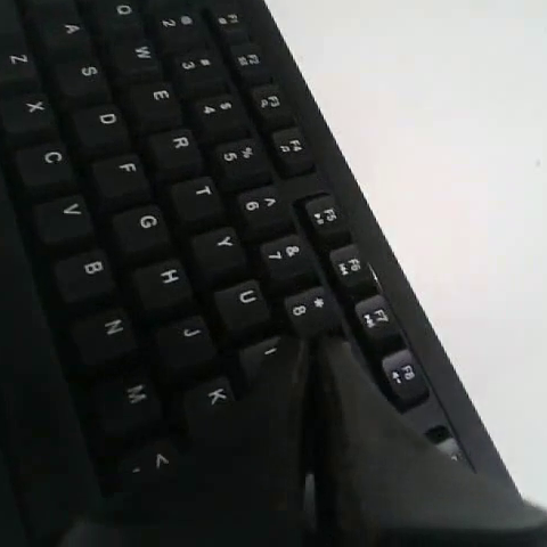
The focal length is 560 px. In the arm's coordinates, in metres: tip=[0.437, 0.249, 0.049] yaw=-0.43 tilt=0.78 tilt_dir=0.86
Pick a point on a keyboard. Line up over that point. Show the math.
Keyboard: pixel (157, 215)
Where the gripper would land: (266, 424)
Gap right in the picture: about -0.036 m
Gap up in the picture: about 0.060 m
Picture right, in the arm's axes = (cos(yaw), sin(yaw)) = (cos(-0.43), sin(-0.43)) = (0.909, -0.417)
Picture up, in the arm's axes = (-sin(yaw), cos(yaw)) = (0.417, 0.909)
Move = gap right * picture right + gap up * picture up = -0.036 * (0.909, -0.417) + 0.060 * (0.417, 0.909) = (-0.008, 0.070) m
New position = tip + move = (0.437, 0.249) + (-0.008, 0.070) = (0.429, 0.319) m
Distance to move = sqrt((-0.008)^2 + 0.070^2) = 0.070 m
Lined up to begin with (within 0.02 m)? 0.070 >= 0.02, so no
